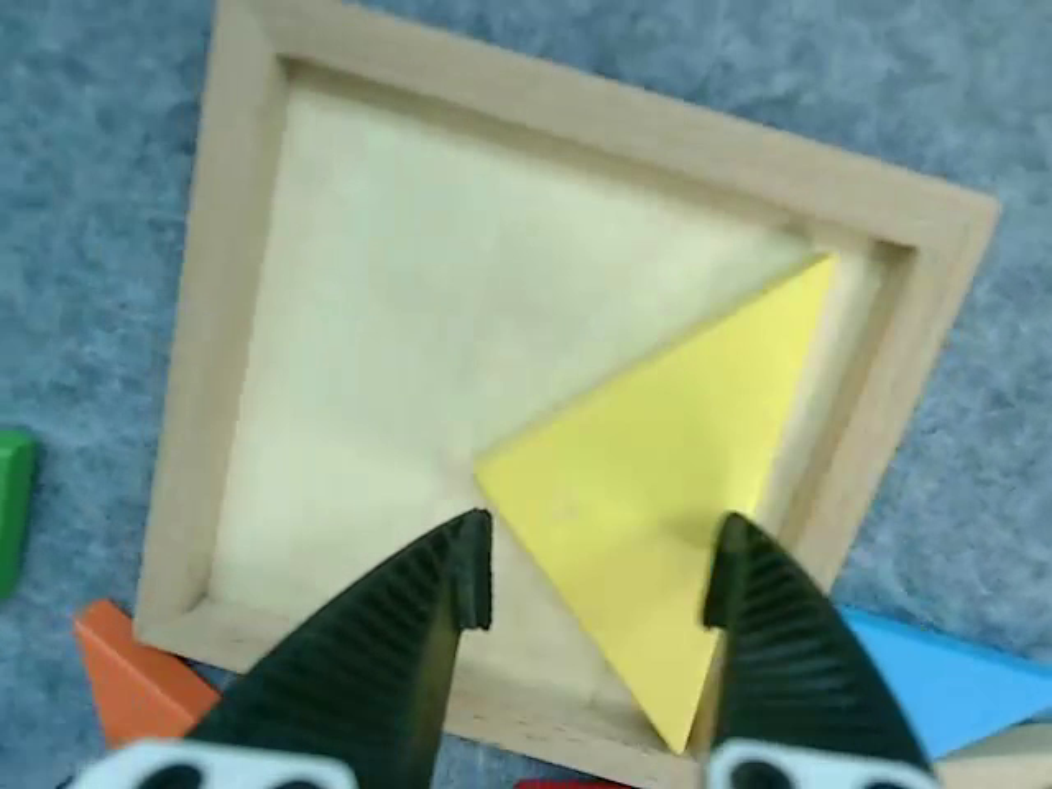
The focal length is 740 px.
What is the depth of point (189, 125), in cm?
12.7
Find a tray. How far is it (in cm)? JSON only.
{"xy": [211, 329], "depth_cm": 12.8}
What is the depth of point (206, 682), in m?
0.15
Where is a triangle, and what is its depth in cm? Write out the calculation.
Position in the image: (658, 477)
Endpoints: (524, 431), (757, 505)
Apparent size = √((757 - 524)² + (505 - 431)²) = 244 px
Physical size ≈ 4.3 cm
Distance = focal length × physical size / apparent size = 740 × 4.3 / 244 = 13.0 cm
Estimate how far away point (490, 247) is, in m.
0.13
